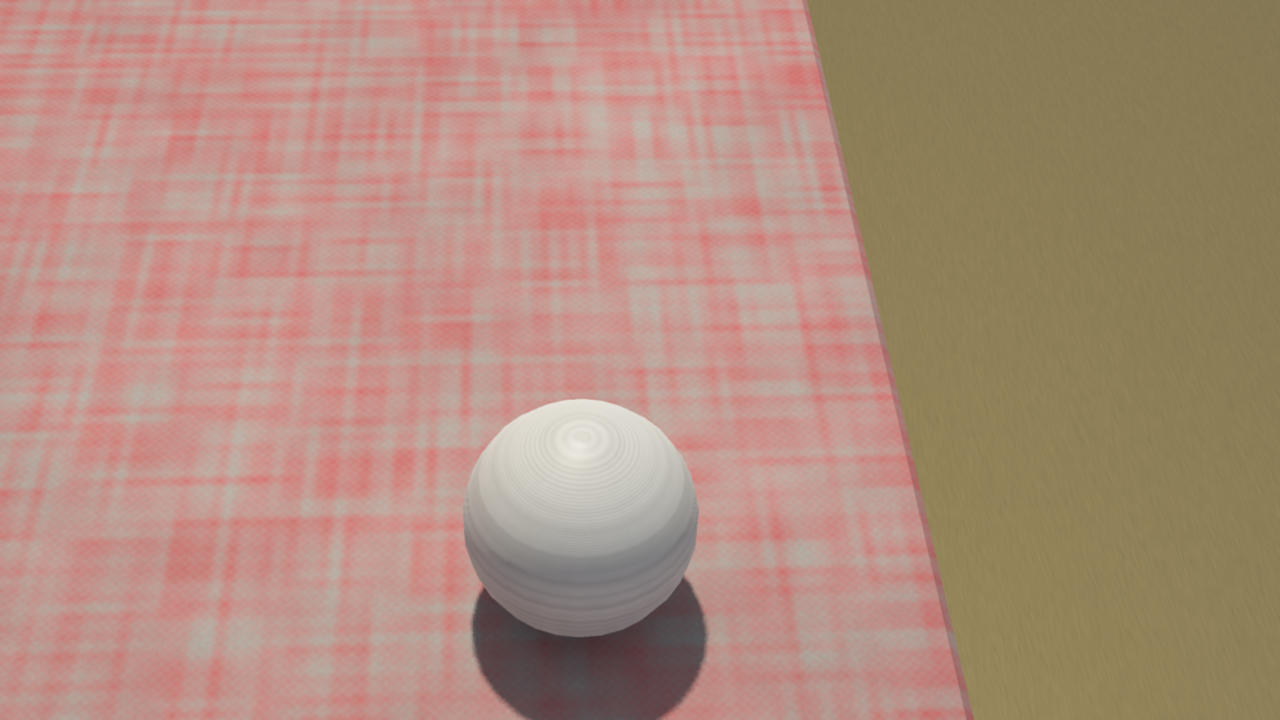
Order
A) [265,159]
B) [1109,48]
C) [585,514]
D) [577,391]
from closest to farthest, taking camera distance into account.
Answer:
[585,514]
[577,391]
[265,159]
[1109,48]

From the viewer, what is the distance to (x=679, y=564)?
0.299 m

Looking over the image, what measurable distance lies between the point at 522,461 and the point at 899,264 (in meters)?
1.078

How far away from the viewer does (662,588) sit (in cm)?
29.8

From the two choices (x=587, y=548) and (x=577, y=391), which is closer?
(x=587, y=548)

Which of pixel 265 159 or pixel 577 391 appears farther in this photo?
pixel 265 159

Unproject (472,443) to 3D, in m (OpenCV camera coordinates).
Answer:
(-0.034, 0.017, 0.349)

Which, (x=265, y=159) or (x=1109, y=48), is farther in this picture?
(x=1109, y=48)

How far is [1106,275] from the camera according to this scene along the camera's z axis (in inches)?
52.84

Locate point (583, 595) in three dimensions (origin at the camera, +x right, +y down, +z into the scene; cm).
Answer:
(-1.0, 4.0, 29.0)

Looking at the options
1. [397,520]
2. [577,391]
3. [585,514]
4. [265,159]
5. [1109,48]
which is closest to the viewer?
[585,514]

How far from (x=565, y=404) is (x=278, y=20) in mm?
200

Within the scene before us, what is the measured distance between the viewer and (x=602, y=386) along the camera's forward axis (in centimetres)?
36.2

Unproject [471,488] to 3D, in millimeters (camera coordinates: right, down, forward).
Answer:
(-30, 23, 301)

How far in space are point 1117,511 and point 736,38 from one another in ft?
2.608

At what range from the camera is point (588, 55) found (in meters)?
0.449

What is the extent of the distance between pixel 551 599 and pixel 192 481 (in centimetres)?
9.0

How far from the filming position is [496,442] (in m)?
0.302

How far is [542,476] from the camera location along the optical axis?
28.9cm

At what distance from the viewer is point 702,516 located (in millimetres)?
337

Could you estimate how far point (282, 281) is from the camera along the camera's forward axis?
0.382m

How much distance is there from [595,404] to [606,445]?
13mm

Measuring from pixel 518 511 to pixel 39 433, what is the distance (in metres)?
0.118
